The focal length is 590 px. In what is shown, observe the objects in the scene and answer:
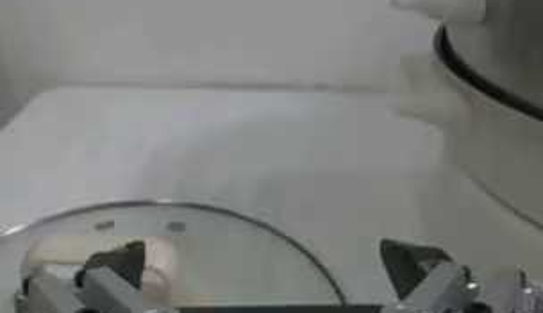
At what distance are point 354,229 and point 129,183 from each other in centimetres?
19.5

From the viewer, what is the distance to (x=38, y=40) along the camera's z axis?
2.223 ft

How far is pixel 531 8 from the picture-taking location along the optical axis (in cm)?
25.6

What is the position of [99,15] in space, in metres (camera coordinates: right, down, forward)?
(-0.200, -0.163, 0.658)

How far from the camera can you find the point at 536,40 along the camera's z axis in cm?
25.8

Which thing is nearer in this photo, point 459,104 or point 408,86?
point 459,104

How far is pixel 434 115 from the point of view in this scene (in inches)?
12.61

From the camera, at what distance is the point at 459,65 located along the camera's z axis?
31.8cm

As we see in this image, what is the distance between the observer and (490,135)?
11.71 inches

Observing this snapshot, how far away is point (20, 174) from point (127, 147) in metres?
0.100

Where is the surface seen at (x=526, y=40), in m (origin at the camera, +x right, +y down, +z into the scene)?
(0.112, -0.052, 0.263)

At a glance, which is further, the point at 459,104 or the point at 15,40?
the point at 15,40

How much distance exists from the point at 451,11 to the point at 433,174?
240 millimetres

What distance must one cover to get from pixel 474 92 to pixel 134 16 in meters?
0.460

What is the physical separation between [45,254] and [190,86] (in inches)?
14.92

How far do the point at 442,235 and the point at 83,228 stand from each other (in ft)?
0.835

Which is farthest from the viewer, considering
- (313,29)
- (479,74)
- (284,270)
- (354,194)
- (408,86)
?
(313,29)

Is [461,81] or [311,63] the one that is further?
[311,63]

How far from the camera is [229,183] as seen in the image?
501 millimetres

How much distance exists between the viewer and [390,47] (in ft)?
2.133

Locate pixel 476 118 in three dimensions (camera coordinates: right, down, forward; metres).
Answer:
(0.103, -0.019, 0.303)

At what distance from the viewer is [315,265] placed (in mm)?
396

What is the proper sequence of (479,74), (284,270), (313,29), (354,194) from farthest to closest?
(313,29), (354,194), (284,270), (479,74)
